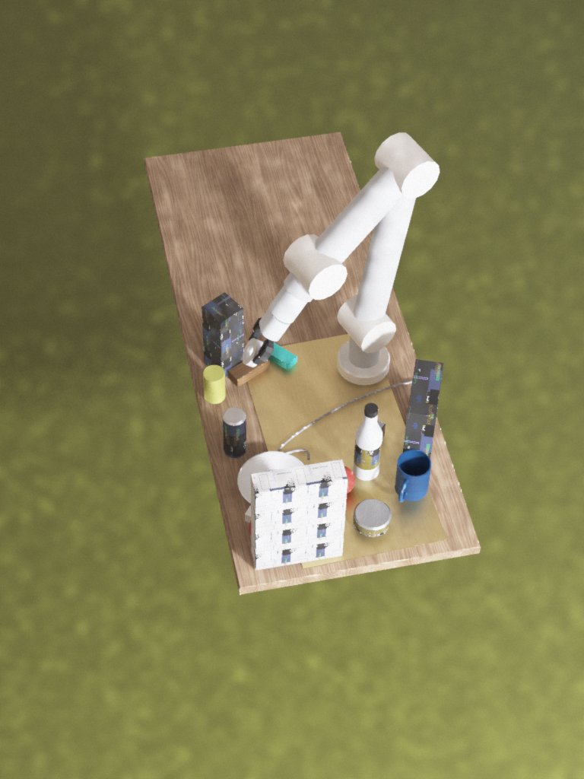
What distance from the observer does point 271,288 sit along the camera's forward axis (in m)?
4.06

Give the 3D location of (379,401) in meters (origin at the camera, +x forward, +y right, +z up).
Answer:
(3.831, 0.208, -0.028)

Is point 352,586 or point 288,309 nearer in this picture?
point 288,309

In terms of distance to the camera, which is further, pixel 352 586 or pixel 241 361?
pixel 352 586

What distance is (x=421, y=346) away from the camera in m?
5.08

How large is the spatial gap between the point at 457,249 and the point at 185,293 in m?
1.56

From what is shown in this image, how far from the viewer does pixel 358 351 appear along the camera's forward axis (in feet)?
12.48

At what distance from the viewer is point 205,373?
376.9 centimetres

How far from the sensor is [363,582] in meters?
4.53

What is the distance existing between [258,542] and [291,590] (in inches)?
43.15

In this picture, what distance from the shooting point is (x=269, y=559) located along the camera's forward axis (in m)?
3.51

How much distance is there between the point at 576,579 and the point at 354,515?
120.2 centimetres

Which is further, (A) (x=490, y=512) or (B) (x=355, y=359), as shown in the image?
(A) (x=490, y=512)

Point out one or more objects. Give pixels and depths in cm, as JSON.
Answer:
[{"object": "bottle", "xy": [368, 445], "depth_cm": 358.0}, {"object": "can", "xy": [372, 517], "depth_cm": 357.8}]

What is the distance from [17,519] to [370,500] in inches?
56.38

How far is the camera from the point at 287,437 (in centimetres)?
375.8

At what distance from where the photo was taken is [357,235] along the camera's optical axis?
342.9 centimetres

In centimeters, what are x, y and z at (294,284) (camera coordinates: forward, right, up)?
(346.6, 0.6, 22.6)
